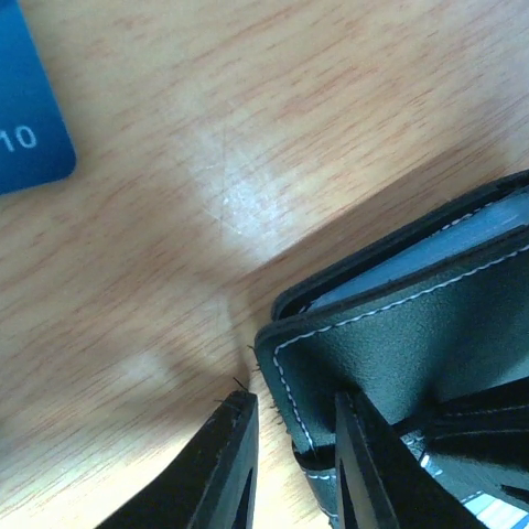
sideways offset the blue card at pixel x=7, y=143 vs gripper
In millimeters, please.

Left: 34 millimetres

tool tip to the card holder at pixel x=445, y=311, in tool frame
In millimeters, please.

Right: 30 millimetres; up: 26 millimetres; forward: 2 millimetres

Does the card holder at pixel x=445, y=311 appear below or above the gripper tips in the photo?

Above

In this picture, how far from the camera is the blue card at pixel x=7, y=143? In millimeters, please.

About 51 millimetres

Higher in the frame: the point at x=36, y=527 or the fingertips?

The fingertips

